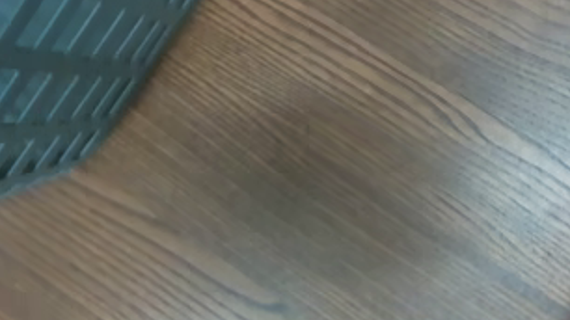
(1) For this image, determine the depth of point <550, 6>. In inches, please.
Solution: 13.1 inches.
(2) Next, the distance between point <529, 203> and point <412, 246>. In inches, please.
Solution: 2.8 inches.
(3) What's the z-distance of point <500, 246> from the camera (inches)?
Solution: 13.6 inches.
(4) need distance point <323, 146> to point <416, 73>
In inches, please.
Solution: 2.8 inches.
(5) How much distance lies between point <550, 6> and point <239, 162>, point to point (inches)?
Solution: 8.0 inches.
(6) Along the viewing direction, how far away is point <323, 146> (inches)?
Solution: 14.4 inches.
(7) How far from the camera would you say point <239, 162> is (inches)?
Solution: 14.9 inches.
(8) From where this photo was taken, how far away is point <412, 246> (inches)?
Solution: 14.1 inches.
